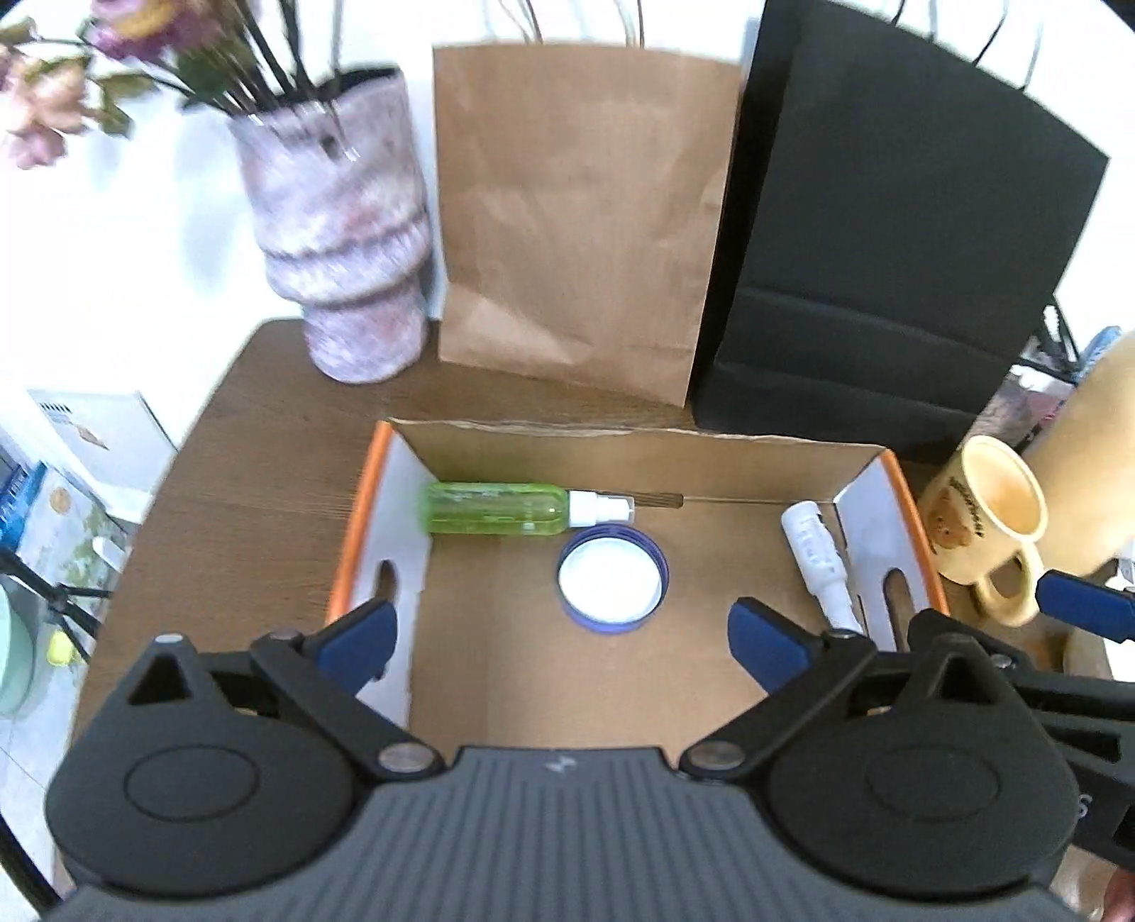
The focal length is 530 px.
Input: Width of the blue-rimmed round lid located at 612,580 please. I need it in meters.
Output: About 0.070 meters across.
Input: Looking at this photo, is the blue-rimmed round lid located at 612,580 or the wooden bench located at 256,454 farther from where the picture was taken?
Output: Farther: the wooden bench
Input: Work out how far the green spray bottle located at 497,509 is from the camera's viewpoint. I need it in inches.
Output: Estimated at 12.7 inches.
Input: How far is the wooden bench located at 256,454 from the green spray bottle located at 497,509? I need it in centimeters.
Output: Just about 21.3 centimeters.
